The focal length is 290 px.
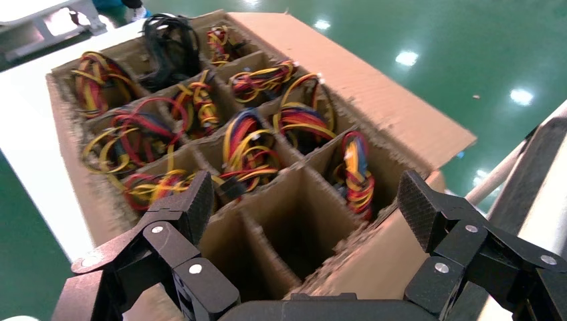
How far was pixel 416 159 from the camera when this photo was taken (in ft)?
0.957

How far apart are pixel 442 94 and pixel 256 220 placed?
5.635 ft

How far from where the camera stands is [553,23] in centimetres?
218.2

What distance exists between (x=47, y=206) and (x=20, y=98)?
339 millimetres

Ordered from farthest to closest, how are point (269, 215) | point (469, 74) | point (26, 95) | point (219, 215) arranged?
point (469, 74) → point (26, 95) → point (269, 215) → point (219, 215)

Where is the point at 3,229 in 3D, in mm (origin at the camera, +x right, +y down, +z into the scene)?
(-1102, 258, 1127)

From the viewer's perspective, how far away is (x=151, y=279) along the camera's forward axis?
0.324 feet

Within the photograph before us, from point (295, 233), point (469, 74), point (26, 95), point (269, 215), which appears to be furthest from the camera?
point (469, 74)

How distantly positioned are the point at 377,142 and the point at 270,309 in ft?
0.900

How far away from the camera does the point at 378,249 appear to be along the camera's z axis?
246mm

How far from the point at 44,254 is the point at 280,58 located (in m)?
1.228

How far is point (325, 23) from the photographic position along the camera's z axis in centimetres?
211.6

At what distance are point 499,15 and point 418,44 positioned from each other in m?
0.861

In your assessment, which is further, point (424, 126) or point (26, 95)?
point (26, 95)

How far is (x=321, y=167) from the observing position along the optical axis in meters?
0.323

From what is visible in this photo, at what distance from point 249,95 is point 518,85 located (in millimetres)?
2045

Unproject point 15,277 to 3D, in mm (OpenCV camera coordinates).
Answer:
(-965, 405, 1030)

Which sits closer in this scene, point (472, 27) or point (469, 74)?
point (469, 74)

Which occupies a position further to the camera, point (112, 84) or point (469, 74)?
point (469, 74)

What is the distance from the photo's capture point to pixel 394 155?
0.990ft

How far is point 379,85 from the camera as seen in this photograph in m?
0.386

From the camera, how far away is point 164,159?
0.295 metres

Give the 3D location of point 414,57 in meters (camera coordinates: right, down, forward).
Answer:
(0.834, -0.692, 1.887)
